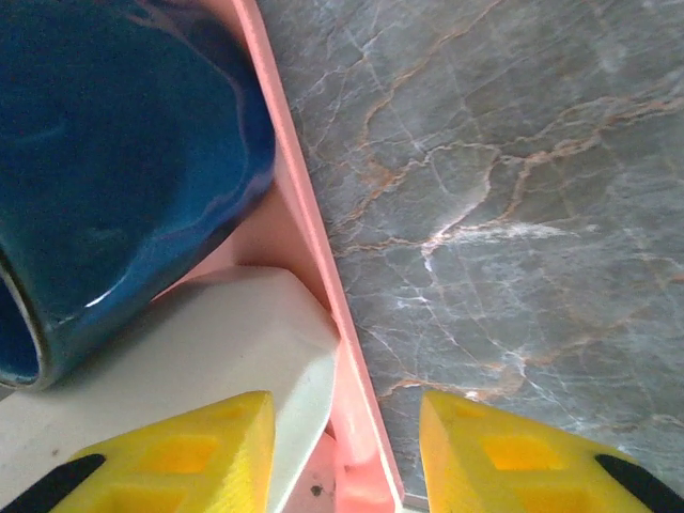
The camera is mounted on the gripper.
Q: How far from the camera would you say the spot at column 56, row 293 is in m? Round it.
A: roughly 0.07 m
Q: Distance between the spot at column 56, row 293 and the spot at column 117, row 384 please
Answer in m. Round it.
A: roughly 0.04 m
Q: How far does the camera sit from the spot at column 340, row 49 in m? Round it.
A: roughly 0.12 m
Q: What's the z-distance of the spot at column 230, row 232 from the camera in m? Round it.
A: roughly 0.13 m
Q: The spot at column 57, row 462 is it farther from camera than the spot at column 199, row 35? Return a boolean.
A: false
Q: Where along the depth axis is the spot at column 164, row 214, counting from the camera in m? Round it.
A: roughly 0.09 m
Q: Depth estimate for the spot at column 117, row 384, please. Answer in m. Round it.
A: roughly 0.10 m
